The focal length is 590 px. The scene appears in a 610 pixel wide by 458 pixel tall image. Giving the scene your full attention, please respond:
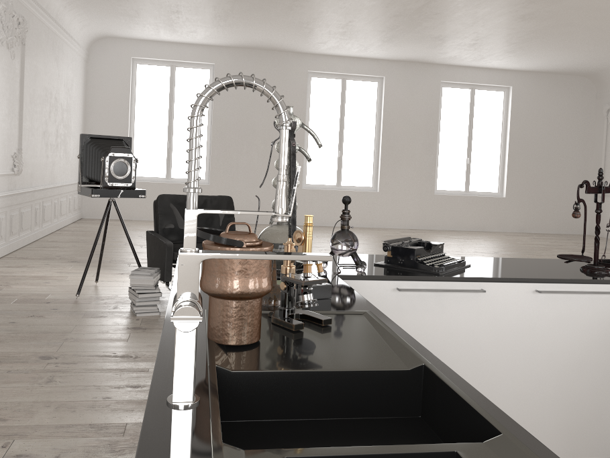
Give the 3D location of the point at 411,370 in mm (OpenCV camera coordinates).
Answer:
(231, 307, 1320)

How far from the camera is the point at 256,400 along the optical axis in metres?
1.26

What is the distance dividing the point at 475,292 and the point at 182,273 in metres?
1.74

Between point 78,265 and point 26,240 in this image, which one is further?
point 26,240

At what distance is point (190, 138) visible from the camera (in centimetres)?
100

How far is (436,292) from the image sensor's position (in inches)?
96.7

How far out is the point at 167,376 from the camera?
117 centimetres

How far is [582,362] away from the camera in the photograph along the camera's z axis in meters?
2.61

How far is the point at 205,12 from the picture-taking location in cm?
972

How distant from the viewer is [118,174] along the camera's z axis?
5.48 m

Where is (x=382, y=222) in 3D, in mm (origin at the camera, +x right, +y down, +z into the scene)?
(1785, -152, 13656)

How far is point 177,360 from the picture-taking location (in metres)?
1.03

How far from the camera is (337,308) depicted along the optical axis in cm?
181

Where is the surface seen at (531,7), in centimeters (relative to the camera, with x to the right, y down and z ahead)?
(333, -326, 856)

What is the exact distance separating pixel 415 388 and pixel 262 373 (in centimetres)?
34

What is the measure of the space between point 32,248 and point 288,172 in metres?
7.02

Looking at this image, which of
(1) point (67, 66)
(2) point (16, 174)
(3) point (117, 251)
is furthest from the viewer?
(1) point (67, 66)

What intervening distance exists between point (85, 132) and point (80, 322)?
8549mm

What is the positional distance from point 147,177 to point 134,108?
4.94ft

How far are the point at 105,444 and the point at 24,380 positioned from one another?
100cm

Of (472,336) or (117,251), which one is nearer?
(472,336)

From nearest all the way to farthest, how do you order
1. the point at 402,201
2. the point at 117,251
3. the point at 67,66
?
the point at 117,251, the point at 67,66, the point at 402,201

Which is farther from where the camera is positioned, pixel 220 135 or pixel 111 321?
pixel 220 135
